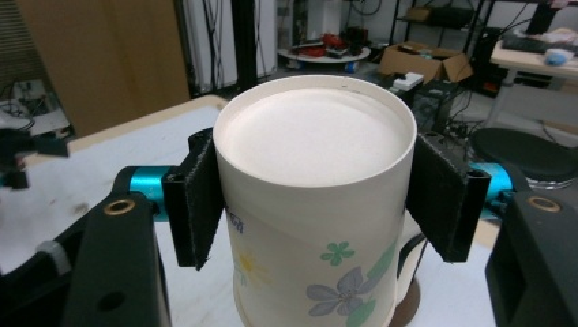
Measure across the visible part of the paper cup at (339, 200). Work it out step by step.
Physical span ~ 5.2 cm
Opposite edges: (225, 200), (405, 200)
Apparent span = 405 - 225 = 180 px
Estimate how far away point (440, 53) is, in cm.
254.6
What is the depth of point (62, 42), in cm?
145.4
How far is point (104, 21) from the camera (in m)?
1.523
